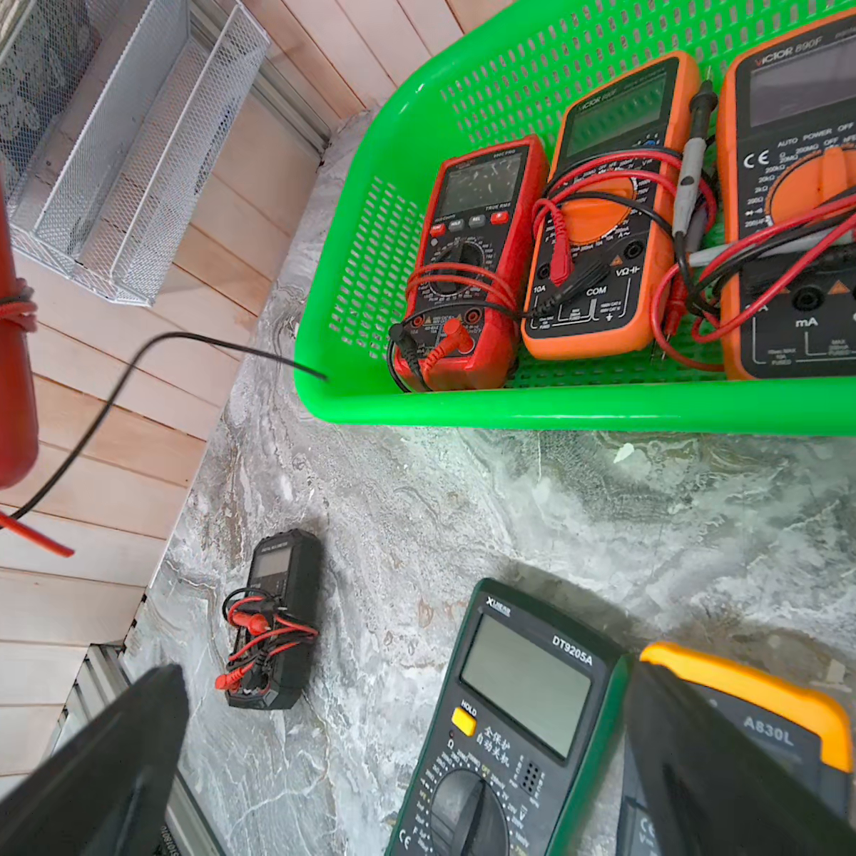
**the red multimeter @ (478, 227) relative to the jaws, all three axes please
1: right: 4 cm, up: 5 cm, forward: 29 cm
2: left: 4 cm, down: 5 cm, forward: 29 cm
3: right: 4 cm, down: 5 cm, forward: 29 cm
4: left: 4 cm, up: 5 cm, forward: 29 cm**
1: right: 4 cm, up: 5 cm, forward: 29 cm

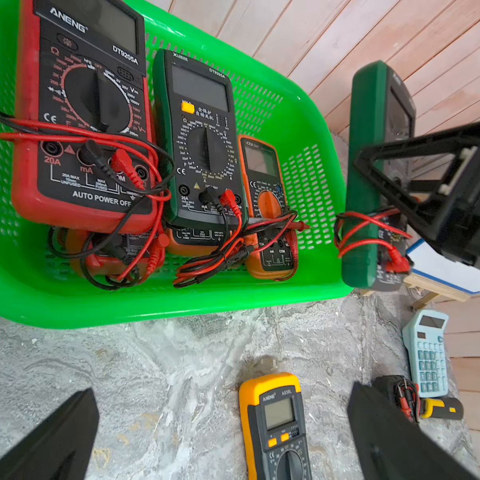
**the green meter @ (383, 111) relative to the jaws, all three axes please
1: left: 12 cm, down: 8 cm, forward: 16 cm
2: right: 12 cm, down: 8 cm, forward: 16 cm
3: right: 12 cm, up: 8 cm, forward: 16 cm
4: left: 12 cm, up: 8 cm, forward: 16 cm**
3: right: 12 cm, up: 8 cm, forward: 16 cm

